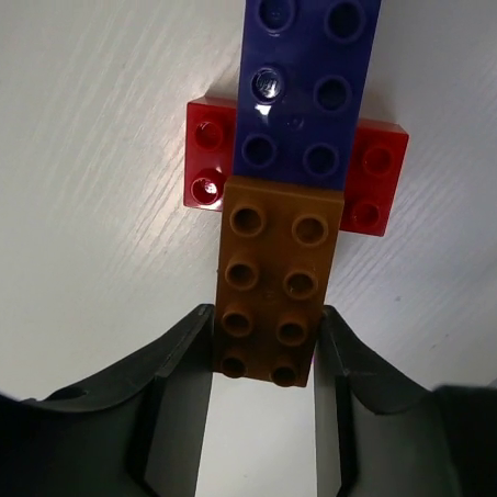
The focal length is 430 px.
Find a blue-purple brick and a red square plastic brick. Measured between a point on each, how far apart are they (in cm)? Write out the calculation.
Blue-purple brick: pixel (305, 54), depth ≈ 10.4 cm
Red square plastic brick: pixel (211, 114), depth ≈ 12.3 cm
Difference across the image ≈ 2.7 cm
Depth difference = 12.3 - 10.4 = 1.9 cm
Total distance = √(difference across the image² + depth difference²) = √(2.7² + 1.9²) = 3.3 cm
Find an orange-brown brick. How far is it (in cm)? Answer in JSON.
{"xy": [279, 225], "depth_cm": 11.6}
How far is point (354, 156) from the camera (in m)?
0.125
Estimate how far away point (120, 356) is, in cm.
19.0
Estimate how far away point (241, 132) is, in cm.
11.4
